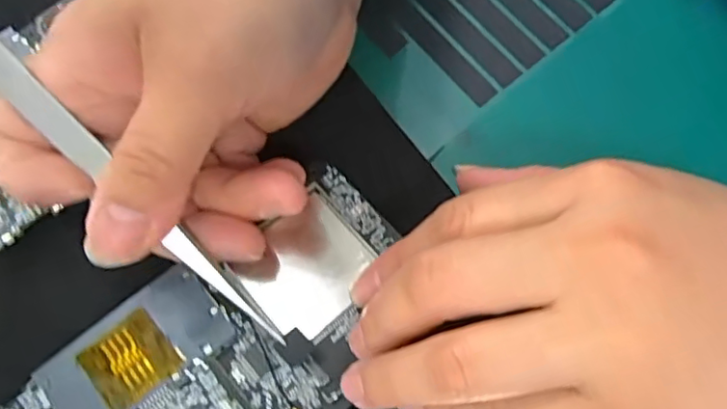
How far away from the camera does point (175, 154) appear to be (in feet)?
0.529

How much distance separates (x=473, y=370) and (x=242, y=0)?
0.368 ft

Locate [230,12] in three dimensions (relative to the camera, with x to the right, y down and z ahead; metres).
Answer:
(-0.034, -0.050, 0.158)

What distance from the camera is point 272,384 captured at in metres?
0.188

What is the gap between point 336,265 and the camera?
0.205m

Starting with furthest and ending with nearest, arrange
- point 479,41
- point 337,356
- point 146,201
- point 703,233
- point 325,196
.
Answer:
point 479,41 → point 325,196 → point 337,356 → point 146,201 → point 703,233

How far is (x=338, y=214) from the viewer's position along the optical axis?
0.210m

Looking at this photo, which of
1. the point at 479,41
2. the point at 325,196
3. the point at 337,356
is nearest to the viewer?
the point at 337,356

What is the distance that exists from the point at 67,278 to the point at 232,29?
10.9 cm

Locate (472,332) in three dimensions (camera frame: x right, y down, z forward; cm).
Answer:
(2.8, 3.2, 14.8)

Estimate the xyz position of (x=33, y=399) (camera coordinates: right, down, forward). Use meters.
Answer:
(-0.103, 0.061, 0.188)

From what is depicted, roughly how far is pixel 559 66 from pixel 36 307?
0.209 metres

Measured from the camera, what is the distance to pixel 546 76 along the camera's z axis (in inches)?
9.01

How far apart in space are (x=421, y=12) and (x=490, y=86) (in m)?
0.045

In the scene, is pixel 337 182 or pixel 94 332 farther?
pixel 337 182

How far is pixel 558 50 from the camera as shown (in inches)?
9.06

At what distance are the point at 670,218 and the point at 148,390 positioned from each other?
15.7 cm

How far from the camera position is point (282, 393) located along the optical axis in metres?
0.187

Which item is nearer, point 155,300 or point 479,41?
point 155,300

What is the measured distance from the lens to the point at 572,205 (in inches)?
5.89

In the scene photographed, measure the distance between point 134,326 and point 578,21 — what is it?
0.197 m

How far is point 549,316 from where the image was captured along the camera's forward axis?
0.140m

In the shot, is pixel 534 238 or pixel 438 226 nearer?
pixel 534 238
